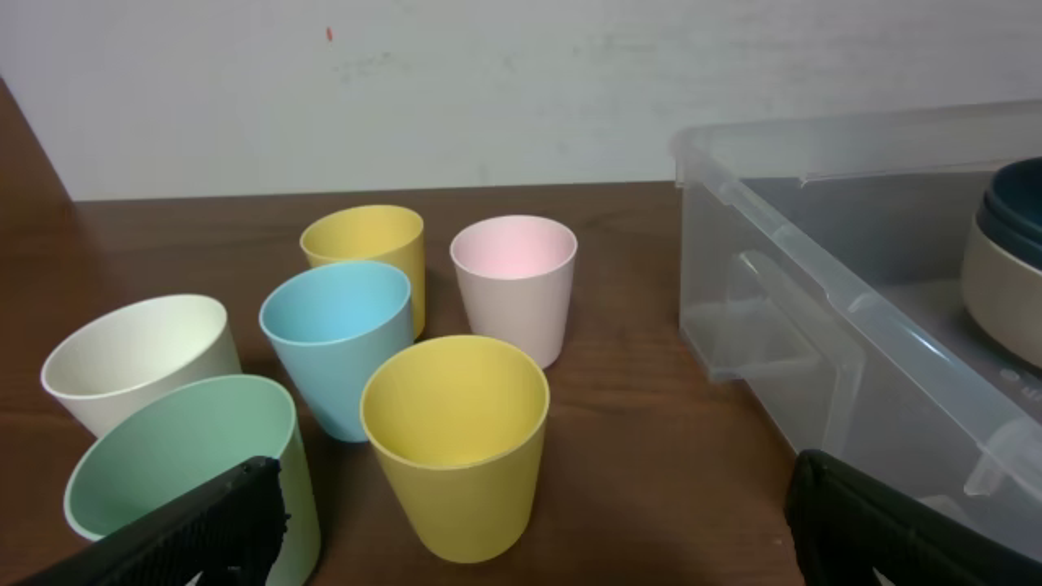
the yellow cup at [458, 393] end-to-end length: 9.8 cm
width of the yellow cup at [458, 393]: 6.8 cm
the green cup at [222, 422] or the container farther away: the container
